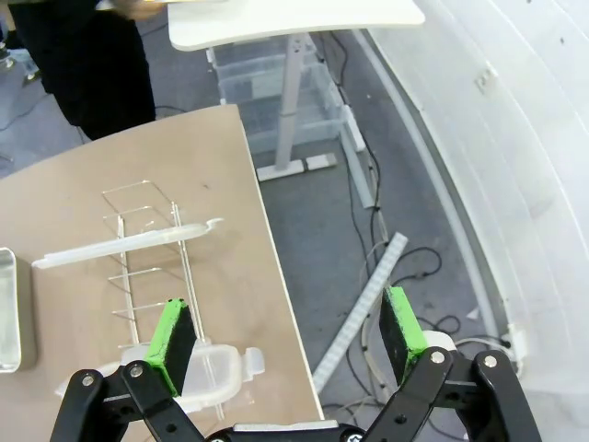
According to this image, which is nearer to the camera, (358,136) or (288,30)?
(288,30)

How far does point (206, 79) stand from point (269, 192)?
2.319 feet

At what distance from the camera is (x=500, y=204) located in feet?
3.913

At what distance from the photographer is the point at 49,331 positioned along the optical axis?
38.8 centimetres

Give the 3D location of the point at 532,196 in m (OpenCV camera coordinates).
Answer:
(0.866, -0.113, 1.004)

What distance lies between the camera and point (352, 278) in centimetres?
135.1

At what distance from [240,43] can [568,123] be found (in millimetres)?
1567

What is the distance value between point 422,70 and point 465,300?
43.46 inches

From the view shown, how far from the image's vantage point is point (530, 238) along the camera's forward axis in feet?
3.473

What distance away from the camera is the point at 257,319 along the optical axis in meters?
0.422

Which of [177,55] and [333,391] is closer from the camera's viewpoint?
[333,391]

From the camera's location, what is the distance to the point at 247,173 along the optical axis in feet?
1.592

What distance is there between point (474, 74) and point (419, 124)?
1.653ft

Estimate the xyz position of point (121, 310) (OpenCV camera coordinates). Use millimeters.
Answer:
(-237, 113, 408)

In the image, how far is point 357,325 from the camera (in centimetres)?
127.9

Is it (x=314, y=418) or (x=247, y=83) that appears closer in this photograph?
(x=314, y=418)

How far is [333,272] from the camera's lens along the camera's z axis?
1.355m
